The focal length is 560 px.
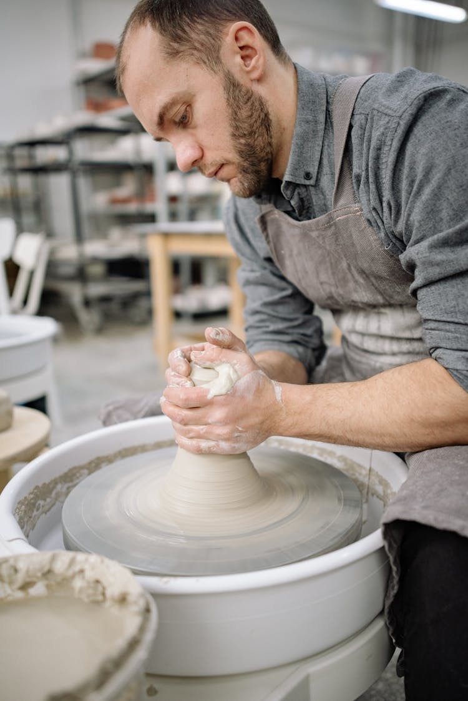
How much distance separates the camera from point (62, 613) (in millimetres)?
609

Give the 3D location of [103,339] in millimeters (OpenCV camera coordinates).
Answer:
(-1084, -94, 4672)

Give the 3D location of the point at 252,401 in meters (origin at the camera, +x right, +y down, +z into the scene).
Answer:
(0.03, 0.08, 0.89)

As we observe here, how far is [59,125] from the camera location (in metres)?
5.04

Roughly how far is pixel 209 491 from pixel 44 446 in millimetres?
725

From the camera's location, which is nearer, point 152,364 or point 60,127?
point 152,364

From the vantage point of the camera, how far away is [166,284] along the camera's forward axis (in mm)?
3434

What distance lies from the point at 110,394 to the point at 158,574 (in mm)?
2502

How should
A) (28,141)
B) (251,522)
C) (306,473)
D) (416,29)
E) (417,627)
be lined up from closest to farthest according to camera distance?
(417,627) → (251,522) → (306,473) → (28,141) → (416,29)

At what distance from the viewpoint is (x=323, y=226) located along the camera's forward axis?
1030 mm

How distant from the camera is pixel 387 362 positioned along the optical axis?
1131 millimetres

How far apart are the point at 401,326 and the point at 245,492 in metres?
0.43

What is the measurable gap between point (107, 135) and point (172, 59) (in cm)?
546

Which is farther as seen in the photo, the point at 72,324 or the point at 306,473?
the point at 72,324

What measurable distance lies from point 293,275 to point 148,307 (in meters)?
4.26

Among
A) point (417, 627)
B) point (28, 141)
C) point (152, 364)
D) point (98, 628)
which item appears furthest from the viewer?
point (28, 141)

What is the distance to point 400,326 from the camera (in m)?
1.07

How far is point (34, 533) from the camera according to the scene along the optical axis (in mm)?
1012

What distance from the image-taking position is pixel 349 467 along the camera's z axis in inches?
47.7

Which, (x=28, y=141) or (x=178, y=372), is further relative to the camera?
(x=28, y=141)

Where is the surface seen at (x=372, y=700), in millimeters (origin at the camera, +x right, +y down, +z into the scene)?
(276, 695, 1113)

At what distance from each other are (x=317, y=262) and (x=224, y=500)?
0.50 m

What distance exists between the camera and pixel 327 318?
14.6ft
